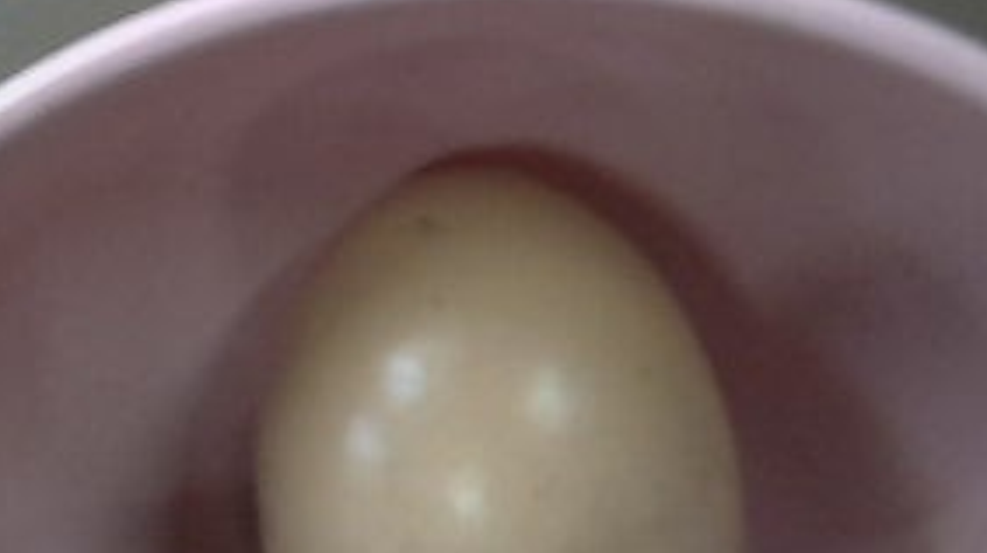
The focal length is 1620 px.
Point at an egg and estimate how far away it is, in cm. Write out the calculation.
Pixel: (498, 481)
Edge pixels: (260, 498), (740, 498)
Size in the image = 740 − 260 = 480 px
True size ≈ 4.2 cm
Depth = focal length × true size ÷ size in the image = 1620 × 4.2 ÷ 480 = 14.2 cm
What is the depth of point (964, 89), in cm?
10.4
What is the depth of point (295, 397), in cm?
14.5
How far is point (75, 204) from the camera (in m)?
0.143
